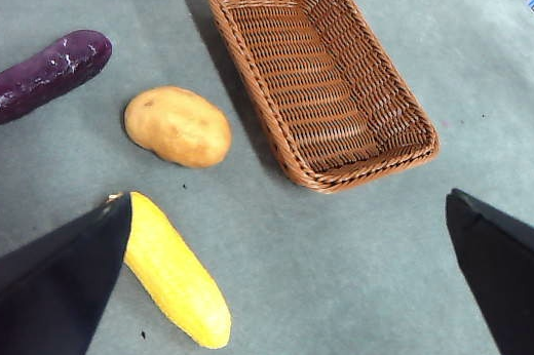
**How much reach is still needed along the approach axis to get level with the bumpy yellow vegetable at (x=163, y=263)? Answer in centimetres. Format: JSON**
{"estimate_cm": 15.8}

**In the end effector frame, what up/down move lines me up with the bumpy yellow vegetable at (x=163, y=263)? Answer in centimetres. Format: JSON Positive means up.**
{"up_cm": -14.5}

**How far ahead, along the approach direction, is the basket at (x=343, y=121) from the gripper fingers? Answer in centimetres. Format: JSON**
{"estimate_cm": 39.0}

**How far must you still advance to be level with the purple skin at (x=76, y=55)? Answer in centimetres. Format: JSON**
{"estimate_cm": 27.5}

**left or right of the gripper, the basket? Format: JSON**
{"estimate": "right"}

